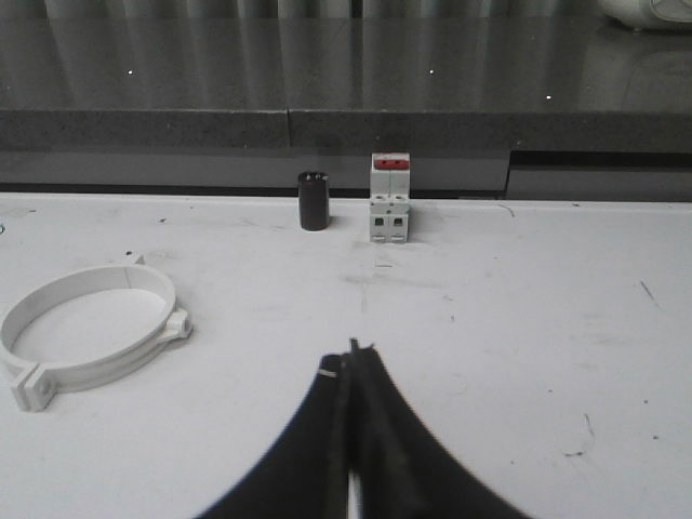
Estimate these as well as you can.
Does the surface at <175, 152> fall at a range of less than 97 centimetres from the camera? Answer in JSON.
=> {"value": true}
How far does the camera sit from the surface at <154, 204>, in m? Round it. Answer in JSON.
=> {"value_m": 0.58}
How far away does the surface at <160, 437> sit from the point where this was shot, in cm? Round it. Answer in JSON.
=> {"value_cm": 31}
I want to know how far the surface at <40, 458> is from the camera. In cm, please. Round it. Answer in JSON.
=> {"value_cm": 30}
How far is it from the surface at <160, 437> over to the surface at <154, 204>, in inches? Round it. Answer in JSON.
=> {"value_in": 13}
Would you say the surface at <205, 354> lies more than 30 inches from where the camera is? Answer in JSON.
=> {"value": false}
